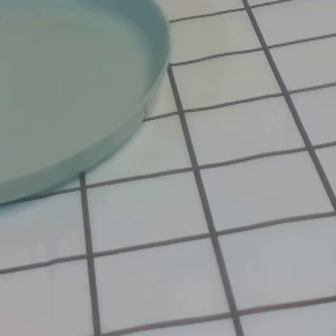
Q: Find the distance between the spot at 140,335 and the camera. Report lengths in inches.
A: About 11.4 inches.
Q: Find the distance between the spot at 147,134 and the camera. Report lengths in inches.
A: About 14.8 inches.
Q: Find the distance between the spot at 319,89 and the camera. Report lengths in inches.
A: About 15.3 inches.
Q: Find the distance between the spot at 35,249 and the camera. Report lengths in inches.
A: About 12.9 inches.
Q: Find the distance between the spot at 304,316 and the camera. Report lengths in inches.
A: About 11.4 inches.
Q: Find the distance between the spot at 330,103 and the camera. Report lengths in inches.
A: About 15.0 inches.
